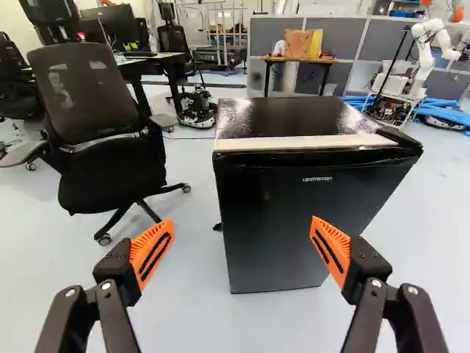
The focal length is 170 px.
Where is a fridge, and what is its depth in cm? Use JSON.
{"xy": [290, 117], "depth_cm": 50.2}
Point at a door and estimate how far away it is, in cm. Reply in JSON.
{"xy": [283, 202], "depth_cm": 44.2}
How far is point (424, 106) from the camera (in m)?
2.387
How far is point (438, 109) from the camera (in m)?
2.314
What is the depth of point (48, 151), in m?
0.725
